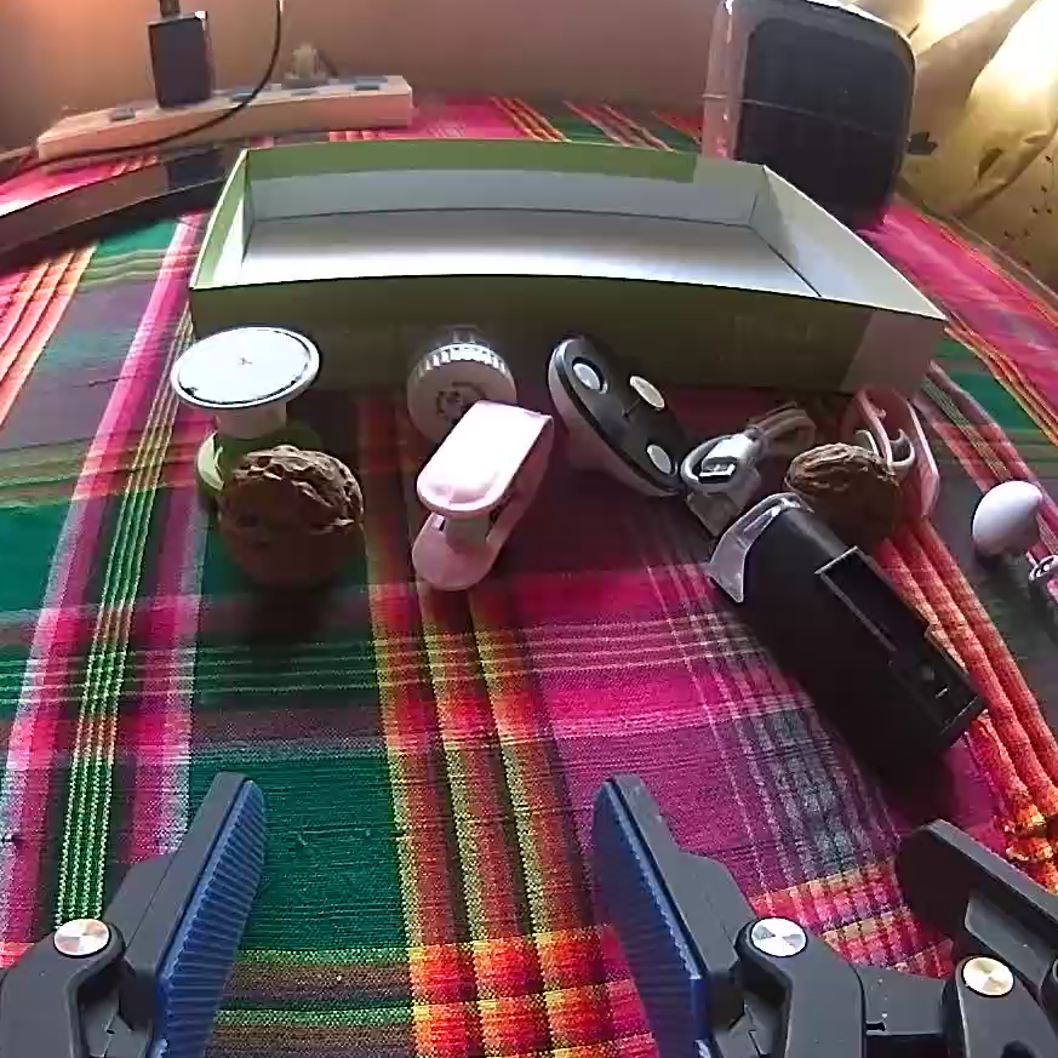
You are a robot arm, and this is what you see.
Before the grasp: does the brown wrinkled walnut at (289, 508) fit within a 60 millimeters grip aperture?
Yes.

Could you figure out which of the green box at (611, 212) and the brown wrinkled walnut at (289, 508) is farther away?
The green box.

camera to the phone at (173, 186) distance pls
308 millimeters.

